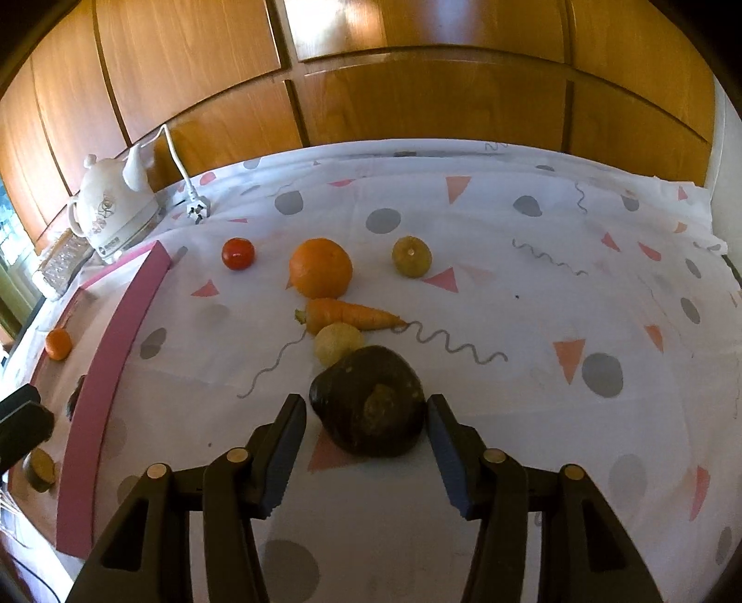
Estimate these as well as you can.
Slicing the image top to bottom at a point between the carrot and the tomato at (238, 254), would the carrot be in the left or right half? Answer in JSON. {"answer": "right"}
Looking from the camera, on which side of the carrot would you find the tomato at (238, 254), right or left? Answer in JSON. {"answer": "left"}
Where would the patterned cloth at (556, 287) land, bottom or top, once the image is given a quarter-turn counterclockwise? Answer in JSON. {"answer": "top"}
Would a camera move just long enough to touch the tomato at (238, 254) be too short to touch the pale yellow fruit at (335, 343)? Answer in JSON. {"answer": "no"}
